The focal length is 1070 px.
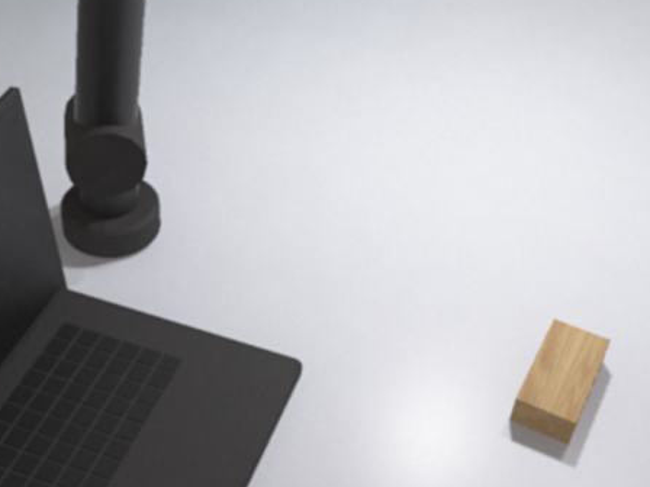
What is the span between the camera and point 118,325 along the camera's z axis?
92.6cm

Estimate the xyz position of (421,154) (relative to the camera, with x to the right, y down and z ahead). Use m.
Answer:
(0.104, -0.096, 1.159)

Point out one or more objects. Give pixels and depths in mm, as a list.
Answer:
- block [559, 381]: 891 mm

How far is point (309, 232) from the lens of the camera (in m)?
1.051

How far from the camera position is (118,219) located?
994 millimetres

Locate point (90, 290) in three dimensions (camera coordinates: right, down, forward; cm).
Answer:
(-21.3, 4.3, 97.2)

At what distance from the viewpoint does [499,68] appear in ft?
4.255

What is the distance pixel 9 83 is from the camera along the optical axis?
3.954ft

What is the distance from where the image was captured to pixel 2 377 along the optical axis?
34.44 inches

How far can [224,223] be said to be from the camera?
1.052 m

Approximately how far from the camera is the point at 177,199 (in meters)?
1.075
